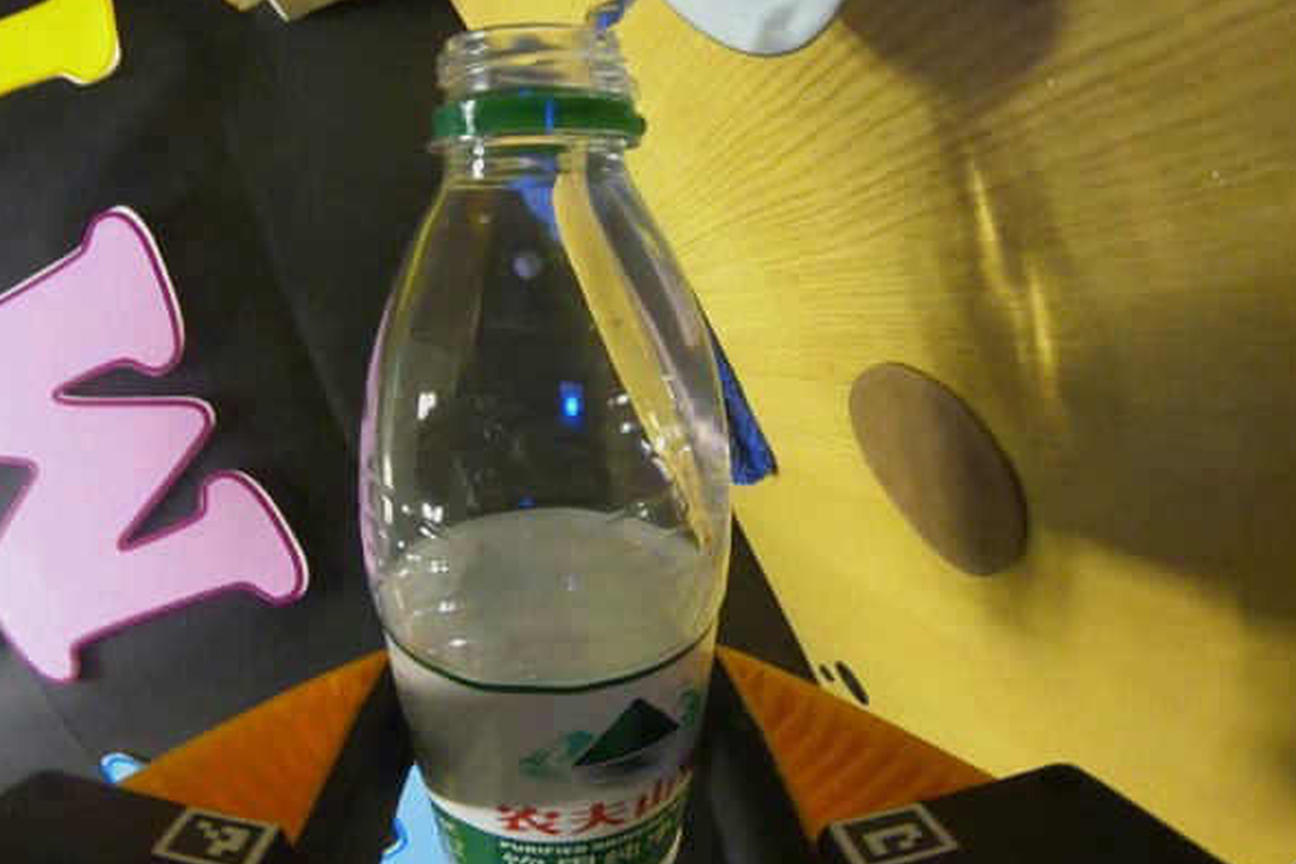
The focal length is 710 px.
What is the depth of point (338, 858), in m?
0.070
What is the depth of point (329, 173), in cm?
55.0
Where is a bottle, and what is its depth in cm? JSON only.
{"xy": [548, 423], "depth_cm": 9.4}
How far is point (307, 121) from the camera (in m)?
0.555
